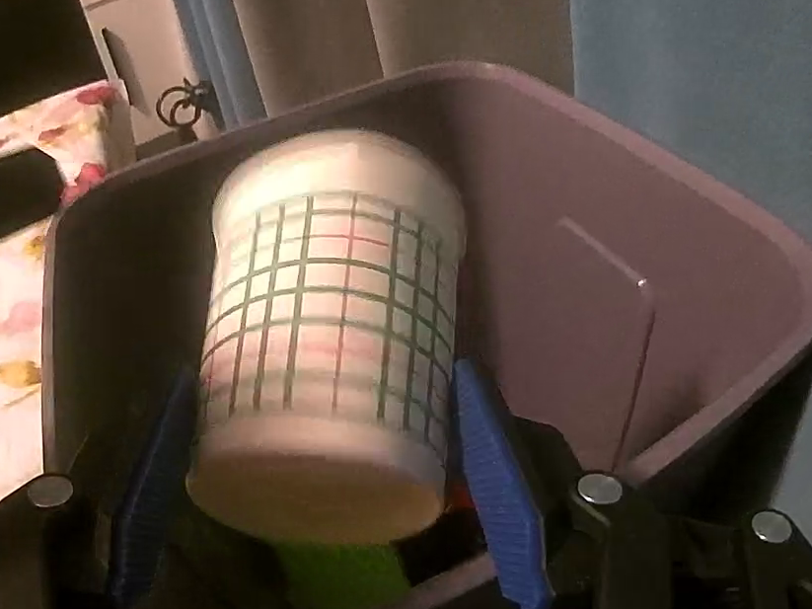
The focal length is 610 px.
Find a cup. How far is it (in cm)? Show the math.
Location: (338, 233)
Endpoints: (207, 326), (453, 347)
Size in the image = sqrt((453 - 207)**2 + (347 - 326)**2) = 247 px
Actual size ~ 5.0 cm
Distance = focal length * actual size / size in the image = 610 * 5.0 / 247 = 12.3 cm
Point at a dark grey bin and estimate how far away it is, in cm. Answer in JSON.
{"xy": [629, 304], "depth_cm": 24.4}
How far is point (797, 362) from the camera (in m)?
0.124
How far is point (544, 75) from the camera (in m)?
0.284
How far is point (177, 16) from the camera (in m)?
1.299
